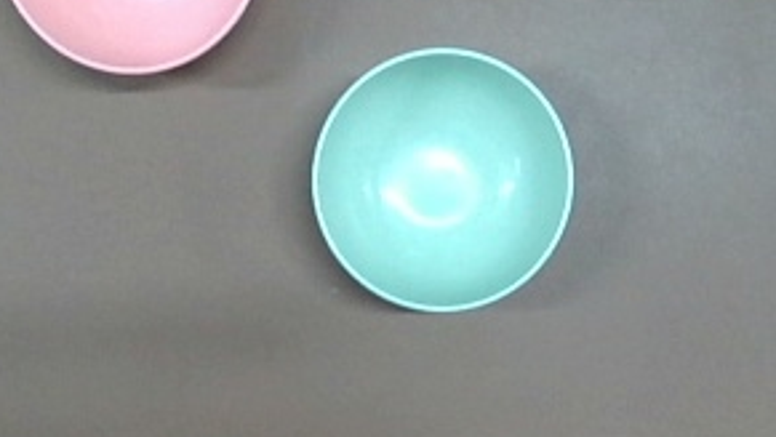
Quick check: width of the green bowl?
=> The real-world width of the green bowl is close to 0.139 m.
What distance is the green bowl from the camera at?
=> The green bowl is at a depth of 0.578 m.
